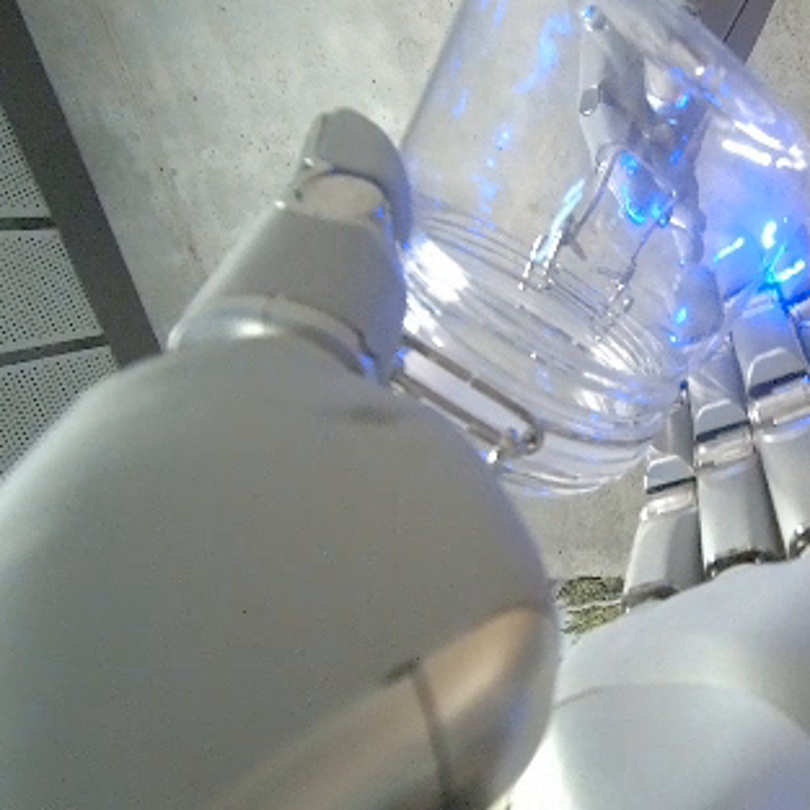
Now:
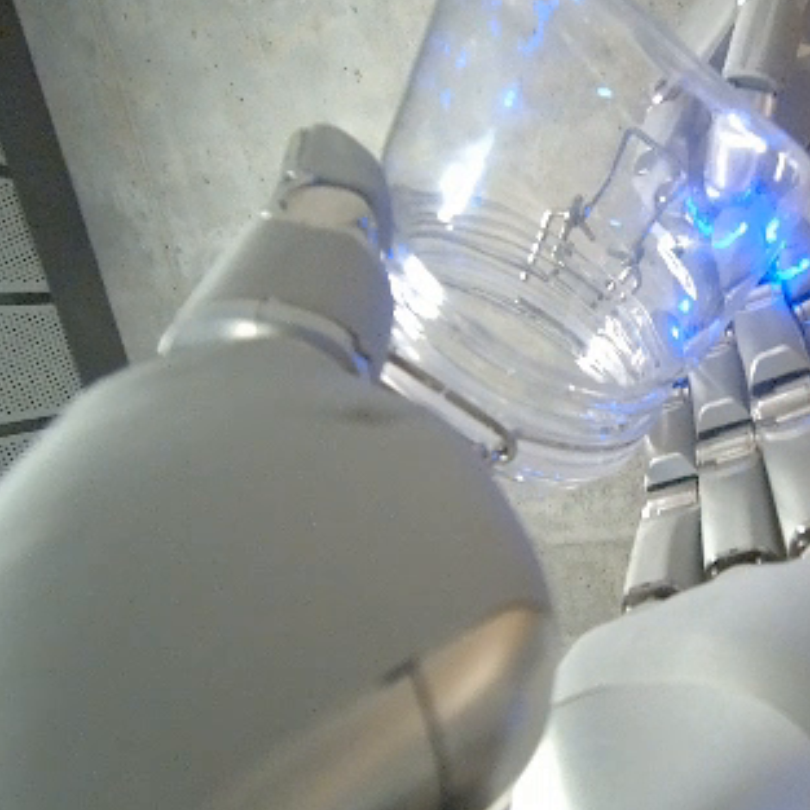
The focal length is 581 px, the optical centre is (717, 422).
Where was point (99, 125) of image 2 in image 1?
[79, 38]
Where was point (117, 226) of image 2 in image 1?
[109, 147]
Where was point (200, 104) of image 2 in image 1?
[180, 15]
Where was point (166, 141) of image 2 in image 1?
[149, 55]
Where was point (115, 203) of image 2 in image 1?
[104, 122]
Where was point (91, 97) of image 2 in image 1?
[67, 7]
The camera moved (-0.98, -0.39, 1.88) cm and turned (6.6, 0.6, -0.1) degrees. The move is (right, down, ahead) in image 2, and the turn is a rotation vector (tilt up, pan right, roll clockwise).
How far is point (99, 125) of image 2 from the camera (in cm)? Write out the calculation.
Match in image 1: (79, 38)
Lens distortion: small, but non-square pixels can throw off triangulation
Depth ~ 97.7 cm
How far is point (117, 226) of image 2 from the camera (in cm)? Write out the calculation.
Match in image 1: (109, 147)
Lens distortion: small, but non-square pixels can throw off triangulation
Depth ~ 101.7 cm
